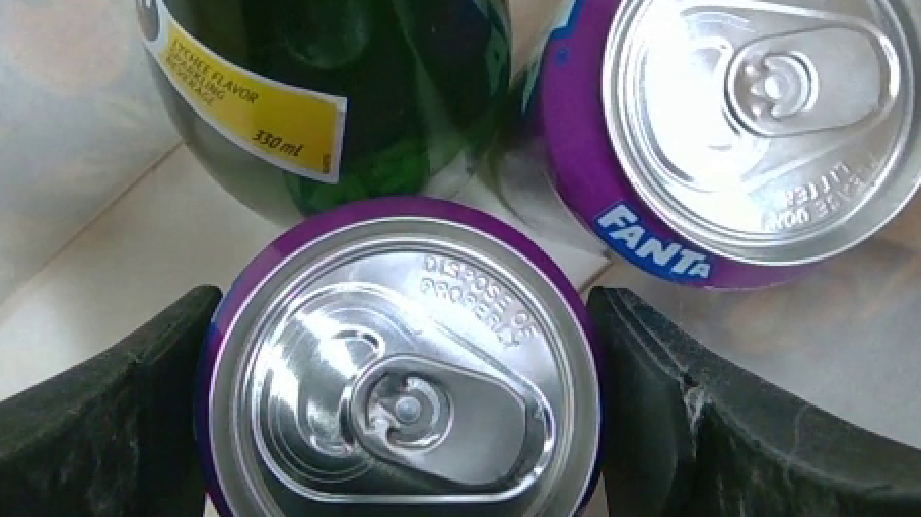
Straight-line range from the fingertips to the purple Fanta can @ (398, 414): 1.6 in.
